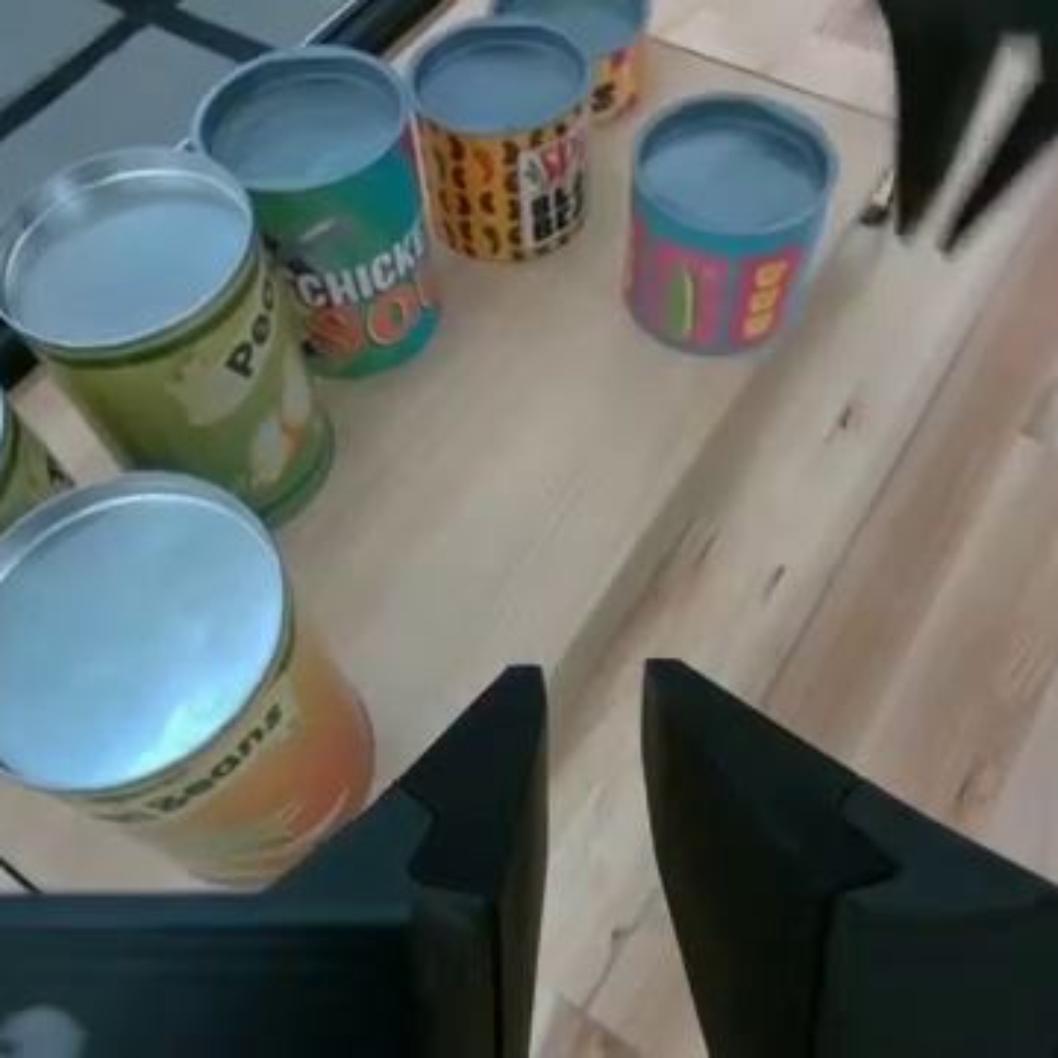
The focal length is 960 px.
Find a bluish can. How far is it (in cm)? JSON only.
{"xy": [733, 163], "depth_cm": 30.2}
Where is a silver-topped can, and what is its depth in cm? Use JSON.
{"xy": [151, 695], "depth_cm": 18.0}
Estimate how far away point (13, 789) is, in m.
0.27
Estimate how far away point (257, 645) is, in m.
0.18
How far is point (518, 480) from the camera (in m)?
0.31
